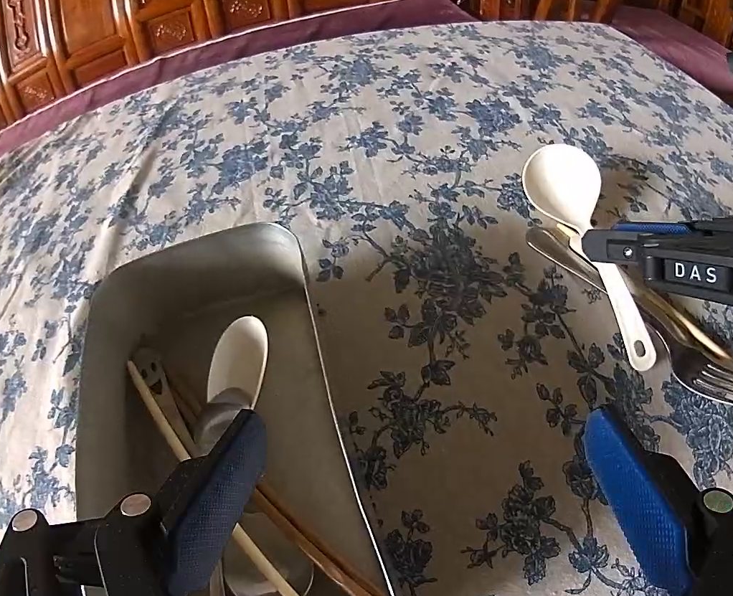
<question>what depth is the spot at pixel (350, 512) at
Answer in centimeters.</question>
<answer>It's about 18.4 centimeters away.</answer>
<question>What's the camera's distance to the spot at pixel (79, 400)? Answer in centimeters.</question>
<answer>Depth: 17.2 centimeters.</answer>
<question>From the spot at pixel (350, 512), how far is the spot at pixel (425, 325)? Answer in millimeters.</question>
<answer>That's roughly 109 millimeters.</answer>
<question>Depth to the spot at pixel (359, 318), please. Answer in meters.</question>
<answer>Estimated at 0.250 meters.</answer>
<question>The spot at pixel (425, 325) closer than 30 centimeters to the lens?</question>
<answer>yes</answer>
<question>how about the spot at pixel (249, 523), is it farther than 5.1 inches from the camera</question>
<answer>yes</answer>
